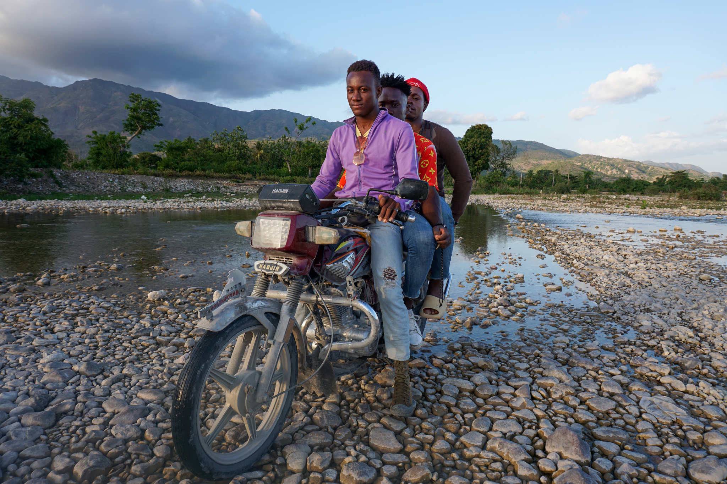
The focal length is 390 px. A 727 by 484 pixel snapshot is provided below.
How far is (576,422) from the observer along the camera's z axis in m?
2.78

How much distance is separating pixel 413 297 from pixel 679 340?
3.23 m

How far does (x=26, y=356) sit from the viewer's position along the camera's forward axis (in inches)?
138

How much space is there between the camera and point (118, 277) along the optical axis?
6566mm

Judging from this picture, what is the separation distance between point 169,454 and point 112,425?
1.80ft

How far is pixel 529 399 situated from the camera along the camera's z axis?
3.07 m

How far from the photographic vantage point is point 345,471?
222 cm

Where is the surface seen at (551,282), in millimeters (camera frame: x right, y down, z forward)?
(3300, 715, 6879)

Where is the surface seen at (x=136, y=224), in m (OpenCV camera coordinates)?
(-8.27, -0.65, 14.27)

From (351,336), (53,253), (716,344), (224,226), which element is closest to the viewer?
(351,336)

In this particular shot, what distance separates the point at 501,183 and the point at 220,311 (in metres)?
62.0

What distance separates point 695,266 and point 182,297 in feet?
31.6

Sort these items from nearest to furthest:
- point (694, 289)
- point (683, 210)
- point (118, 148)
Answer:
point (694, 289)
point (683, 210)
point (118, 148)

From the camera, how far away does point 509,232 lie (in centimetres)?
1401

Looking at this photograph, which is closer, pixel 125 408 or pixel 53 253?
pixel 125 408

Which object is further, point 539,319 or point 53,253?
point 53,253

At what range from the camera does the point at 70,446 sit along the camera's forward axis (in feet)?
7.73

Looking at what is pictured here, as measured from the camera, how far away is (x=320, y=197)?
344 centimetres

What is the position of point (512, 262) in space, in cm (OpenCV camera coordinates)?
(326, 45, 854)

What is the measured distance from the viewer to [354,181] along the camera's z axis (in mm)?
3131

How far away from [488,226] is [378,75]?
44.5ft

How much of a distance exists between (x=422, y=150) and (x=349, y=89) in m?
0.93
